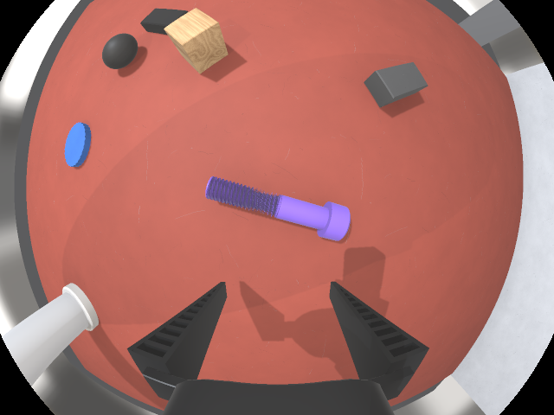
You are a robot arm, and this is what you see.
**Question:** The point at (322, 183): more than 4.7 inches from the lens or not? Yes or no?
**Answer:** yes

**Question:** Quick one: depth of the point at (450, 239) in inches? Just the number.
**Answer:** 7.4

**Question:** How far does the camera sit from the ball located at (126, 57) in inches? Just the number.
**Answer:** 4.6

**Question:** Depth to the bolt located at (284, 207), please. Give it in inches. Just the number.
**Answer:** 5.7

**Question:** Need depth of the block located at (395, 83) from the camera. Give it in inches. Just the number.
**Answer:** 5.2

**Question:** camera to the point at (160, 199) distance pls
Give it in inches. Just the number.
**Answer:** 6.4

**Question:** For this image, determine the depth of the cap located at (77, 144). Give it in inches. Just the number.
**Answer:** 5.4

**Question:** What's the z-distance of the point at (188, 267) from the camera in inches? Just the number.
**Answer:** 6.8

